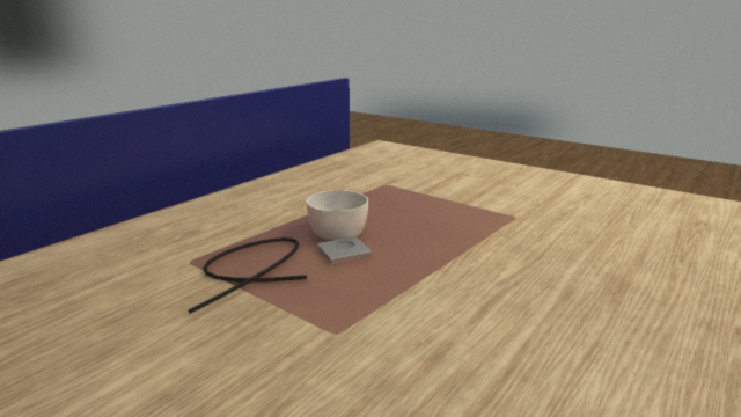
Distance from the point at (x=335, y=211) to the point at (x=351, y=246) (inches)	2.4
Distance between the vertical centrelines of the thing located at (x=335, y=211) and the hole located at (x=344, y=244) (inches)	3.2
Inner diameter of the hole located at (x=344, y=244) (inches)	1.2
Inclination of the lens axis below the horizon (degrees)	20
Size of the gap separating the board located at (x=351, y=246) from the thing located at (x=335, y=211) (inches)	0.4
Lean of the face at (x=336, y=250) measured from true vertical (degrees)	84
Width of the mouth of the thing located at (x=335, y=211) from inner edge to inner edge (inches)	4.0
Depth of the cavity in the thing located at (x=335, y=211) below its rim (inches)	2.0
